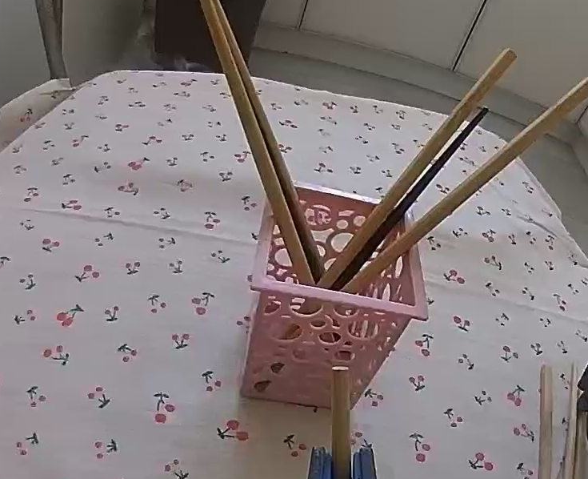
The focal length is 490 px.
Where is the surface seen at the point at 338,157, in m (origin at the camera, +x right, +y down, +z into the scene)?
(0.040, -0.076, 0.448)

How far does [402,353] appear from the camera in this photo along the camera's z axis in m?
0.314

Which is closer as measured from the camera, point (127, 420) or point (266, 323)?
point (266, 323)

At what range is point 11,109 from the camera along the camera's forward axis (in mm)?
452

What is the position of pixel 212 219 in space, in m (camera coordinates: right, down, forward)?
(-0.061, -0.016, 0.368)

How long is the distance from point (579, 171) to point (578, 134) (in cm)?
12.9

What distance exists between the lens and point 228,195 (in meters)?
0.385

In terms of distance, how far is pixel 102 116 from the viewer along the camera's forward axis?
44.6 centimetres

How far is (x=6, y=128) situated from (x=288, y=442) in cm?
40.6

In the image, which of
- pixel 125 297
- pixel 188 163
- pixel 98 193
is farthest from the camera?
pixel 188 163

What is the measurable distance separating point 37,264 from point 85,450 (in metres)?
0.140

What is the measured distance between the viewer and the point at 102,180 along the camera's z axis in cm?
37.9

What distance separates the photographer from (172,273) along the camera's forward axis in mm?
324

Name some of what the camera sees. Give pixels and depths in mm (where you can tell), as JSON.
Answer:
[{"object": "pink lattice basket", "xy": [338, 334], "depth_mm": 222}, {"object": "wooden chopstick", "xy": [339, 406]}, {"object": "cherry-print tablecloth", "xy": [66, 382], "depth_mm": 253}]

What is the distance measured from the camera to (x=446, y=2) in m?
1.070

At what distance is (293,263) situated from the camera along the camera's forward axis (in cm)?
23.9

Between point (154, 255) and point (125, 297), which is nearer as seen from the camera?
point (125, 297)

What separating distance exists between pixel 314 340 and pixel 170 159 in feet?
0.784
